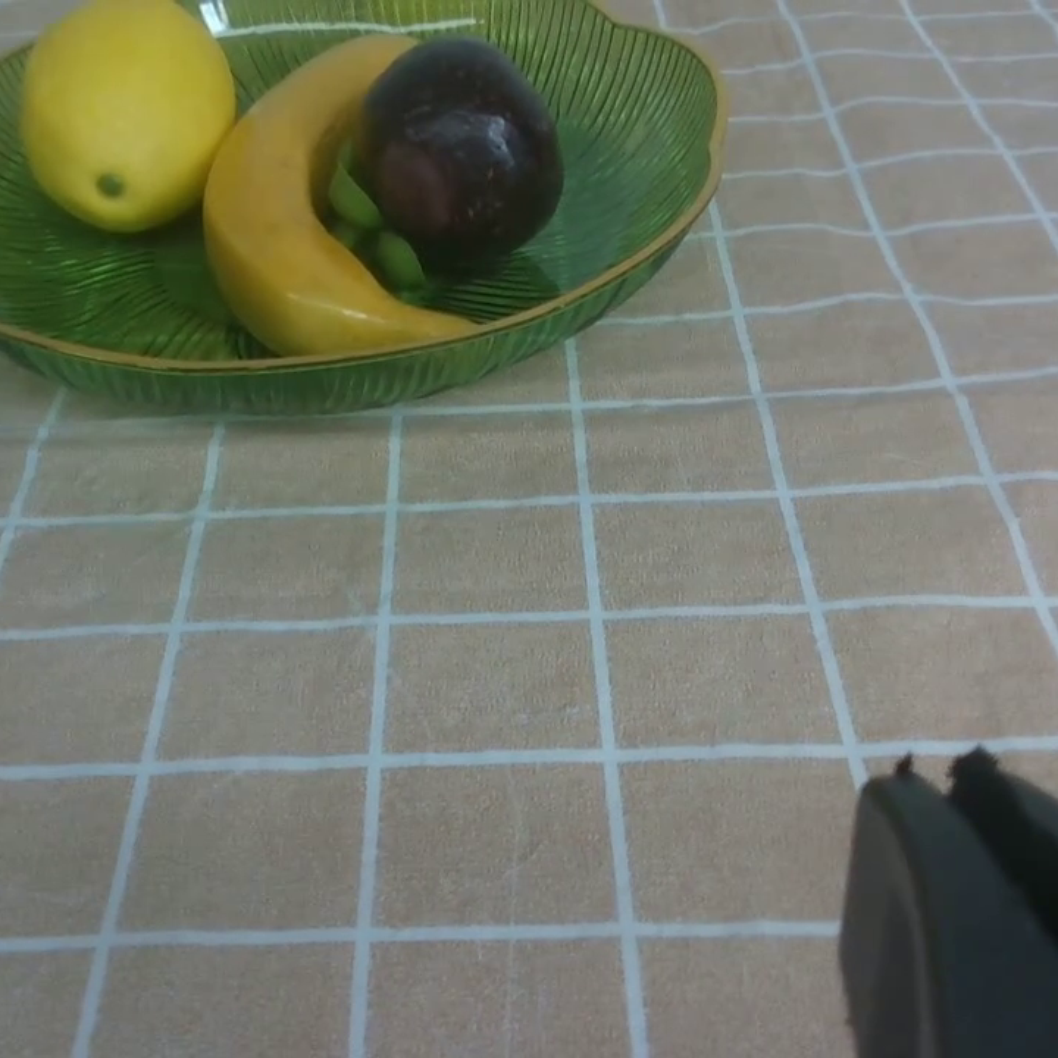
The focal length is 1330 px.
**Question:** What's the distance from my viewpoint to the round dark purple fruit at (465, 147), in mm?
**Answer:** Approx. 350 mm

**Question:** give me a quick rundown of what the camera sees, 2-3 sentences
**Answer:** A green ribbed bowl with a gold-coloured rim sits at the top left, holding a lemon, a banana and a round dark purple fruit with some green leafy bits. The rest of the view is mostly a tan cloth with a pale grid pattern. A dark gripper part pokes in at the bottom right.

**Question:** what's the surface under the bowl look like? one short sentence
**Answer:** It's a tan tablecloth with a grid of pale lines.

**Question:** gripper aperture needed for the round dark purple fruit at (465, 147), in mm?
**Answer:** Approx. 53 mm

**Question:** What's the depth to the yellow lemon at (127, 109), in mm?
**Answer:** Approx. 384 mm

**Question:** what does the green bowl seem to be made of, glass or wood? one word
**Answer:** Glass

